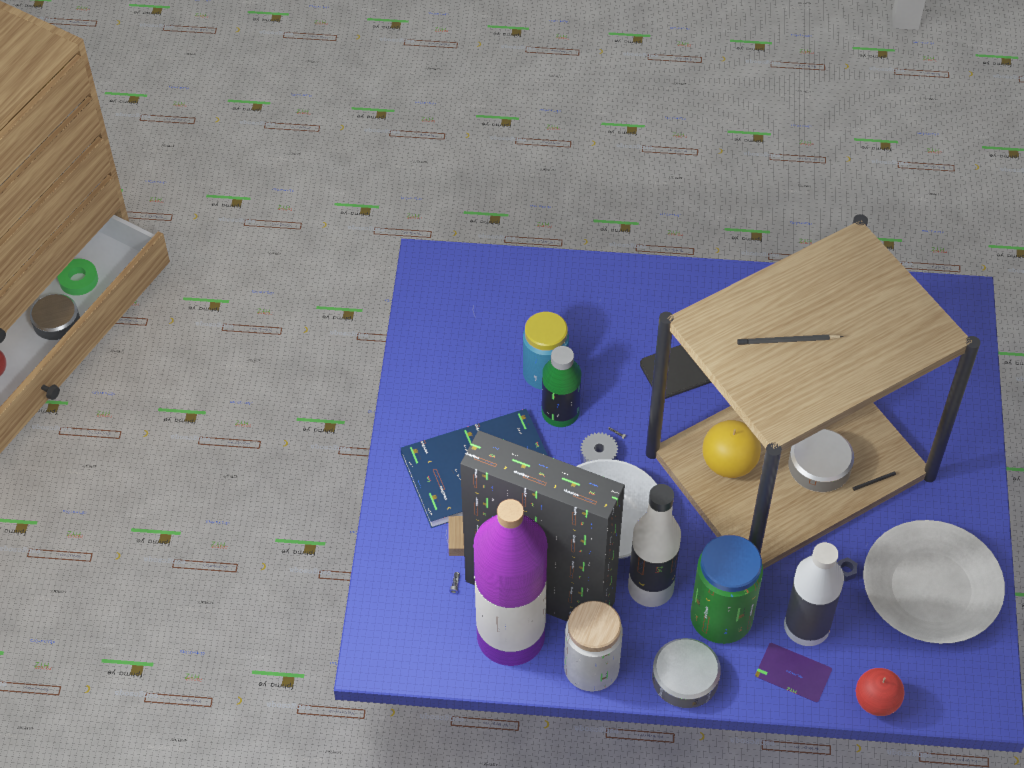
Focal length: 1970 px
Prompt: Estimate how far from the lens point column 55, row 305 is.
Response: Its depth is about 3.55 metres.

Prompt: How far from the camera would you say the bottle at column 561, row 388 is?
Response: I'd say 2.65 metres.

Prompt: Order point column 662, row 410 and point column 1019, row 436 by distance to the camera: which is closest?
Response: Point column 662, row 410 is closest.

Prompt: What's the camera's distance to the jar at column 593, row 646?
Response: 2.40 metres, roughly.

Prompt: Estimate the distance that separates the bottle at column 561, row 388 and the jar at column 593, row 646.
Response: ~0.40 metres

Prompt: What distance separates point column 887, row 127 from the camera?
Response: Looks like 3.86 metres.

